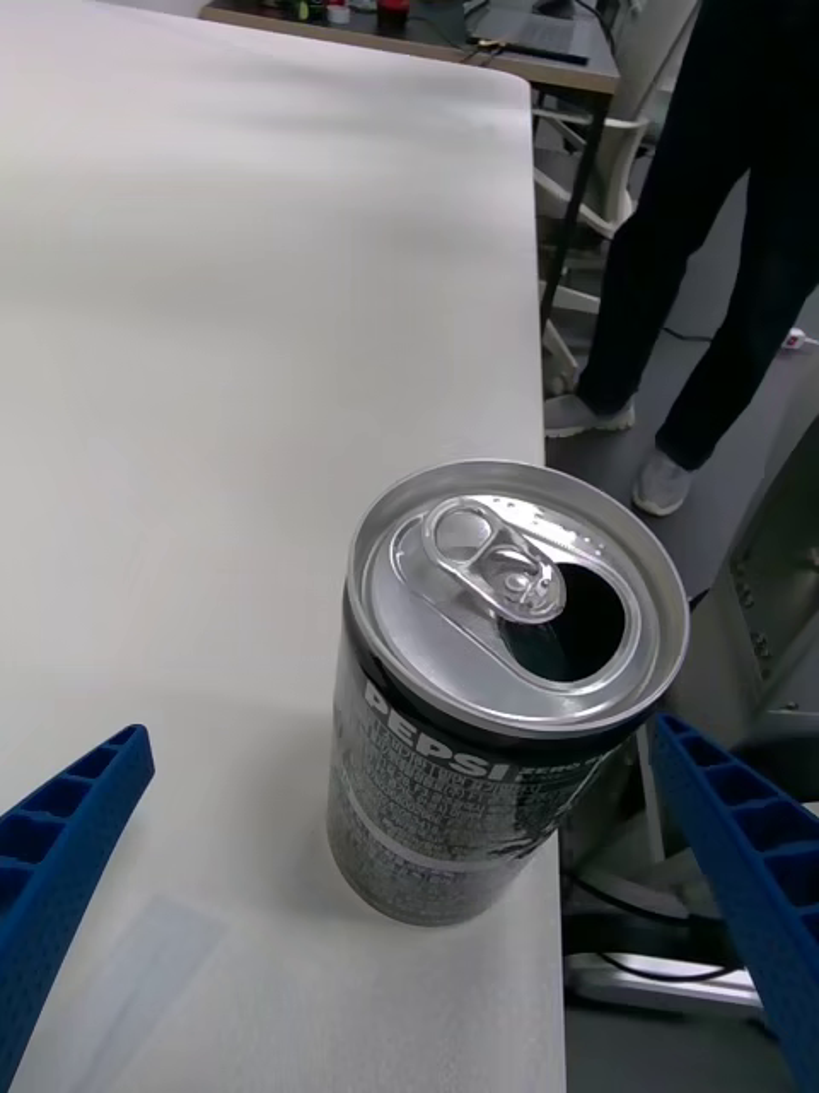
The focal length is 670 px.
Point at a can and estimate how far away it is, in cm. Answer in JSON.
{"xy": [505, 683], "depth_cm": 9.2}
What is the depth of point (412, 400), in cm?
30.1
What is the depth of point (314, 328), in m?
0.33
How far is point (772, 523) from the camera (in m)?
0.36
